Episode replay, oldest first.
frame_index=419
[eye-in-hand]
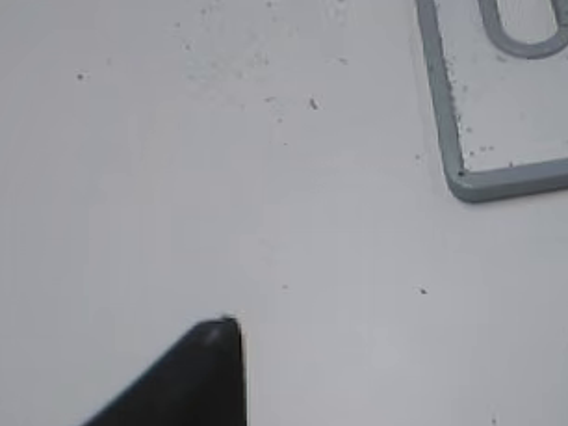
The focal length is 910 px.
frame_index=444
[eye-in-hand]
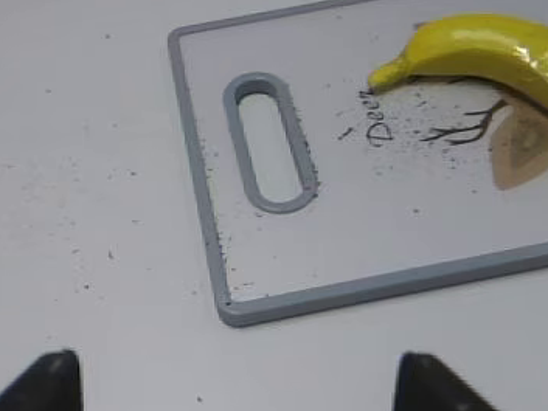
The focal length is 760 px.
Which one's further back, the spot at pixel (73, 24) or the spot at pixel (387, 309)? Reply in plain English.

The spot at pixel (73, 24) is further.

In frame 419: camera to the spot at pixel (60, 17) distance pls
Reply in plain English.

About 43.2 cm from the camera.

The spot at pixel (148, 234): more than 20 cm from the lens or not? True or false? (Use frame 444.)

true

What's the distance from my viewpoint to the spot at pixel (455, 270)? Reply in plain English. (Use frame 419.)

Close to 34.0 cm.

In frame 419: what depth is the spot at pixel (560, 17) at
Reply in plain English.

About 37.2 cm from the camera.

